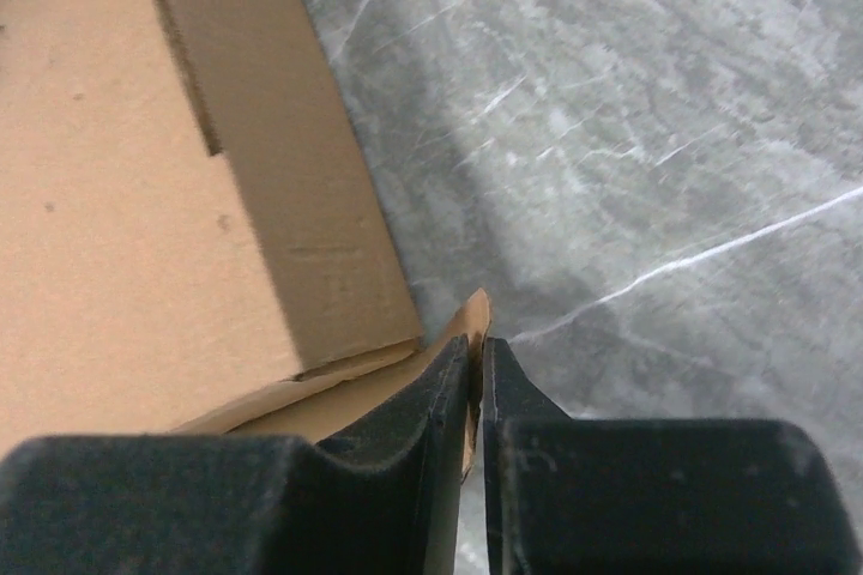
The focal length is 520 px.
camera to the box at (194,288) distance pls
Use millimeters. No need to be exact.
approx. 134mm
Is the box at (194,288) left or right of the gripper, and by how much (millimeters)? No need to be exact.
left by 73mm
